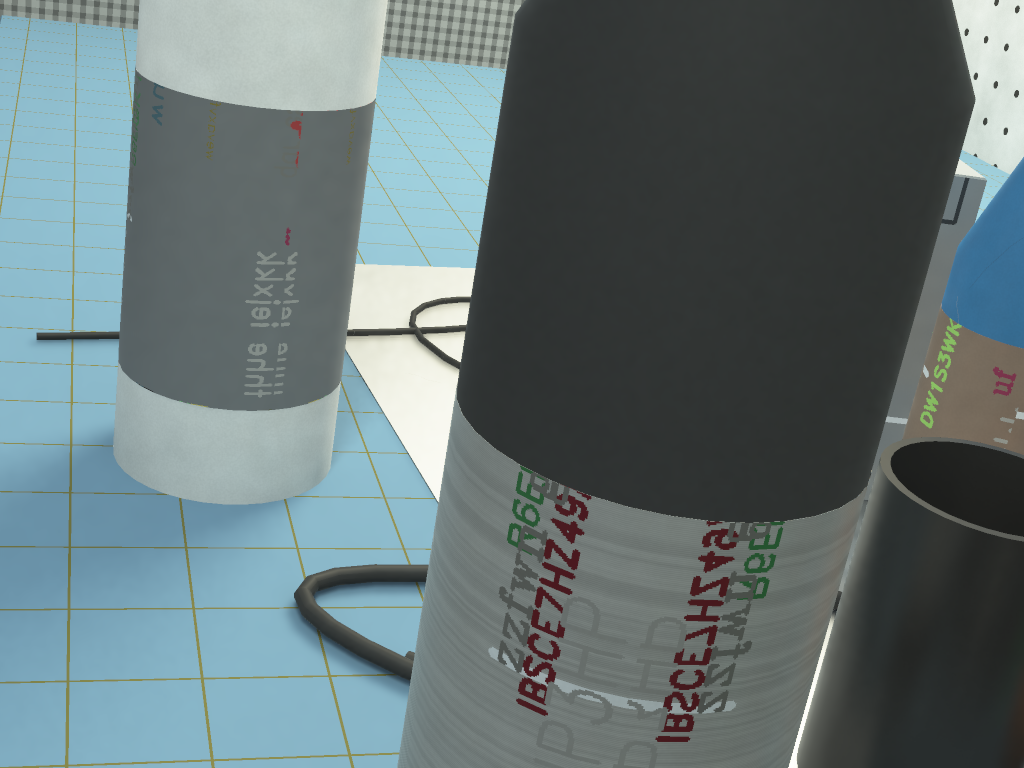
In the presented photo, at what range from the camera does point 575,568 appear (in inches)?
10.94

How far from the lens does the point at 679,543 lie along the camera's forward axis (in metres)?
0.272

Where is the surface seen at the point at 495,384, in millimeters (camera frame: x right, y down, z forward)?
(-3, 0, 282)

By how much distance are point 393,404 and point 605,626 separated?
0.402m

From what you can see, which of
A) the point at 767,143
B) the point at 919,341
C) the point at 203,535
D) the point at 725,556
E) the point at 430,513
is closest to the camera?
the point at 767,143

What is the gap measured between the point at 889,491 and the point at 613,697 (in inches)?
6.39

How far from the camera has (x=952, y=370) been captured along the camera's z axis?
0.539m

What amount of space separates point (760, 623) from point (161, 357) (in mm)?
322

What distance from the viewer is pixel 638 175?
0.250 m

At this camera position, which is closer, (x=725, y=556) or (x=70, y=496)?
(x=725, y=556)

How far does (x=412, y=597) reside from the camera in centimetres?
52.5

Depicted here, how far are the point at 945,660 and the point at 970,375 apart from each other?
5.98 inches

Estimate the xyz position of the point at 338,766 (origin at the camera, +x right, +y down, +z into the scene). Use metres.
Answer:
(-0.051, 0.112, 0.432)

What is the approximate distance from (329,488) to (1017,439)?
0.264m

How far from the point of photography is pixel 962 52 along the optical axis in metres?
0.266

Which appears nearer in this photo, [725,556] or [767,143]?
[767,143]

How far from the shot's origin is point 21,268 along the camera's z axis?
0.759 meters

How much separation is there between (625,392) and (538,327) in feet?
0.068

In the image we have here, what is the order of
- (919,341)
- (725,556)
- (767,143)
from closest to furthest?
1. (767,143)
2. (725,556)
3. (919,341)

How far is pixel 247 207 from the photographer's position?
51.9 cm

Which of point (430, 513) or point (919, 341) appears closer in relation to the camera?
point (430, 513)

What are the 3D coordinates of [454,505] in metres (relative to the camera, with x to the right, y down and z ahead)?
(-0.012, 0.025, 0.301)

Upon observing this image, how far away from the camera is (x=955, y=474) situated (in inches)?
18.02
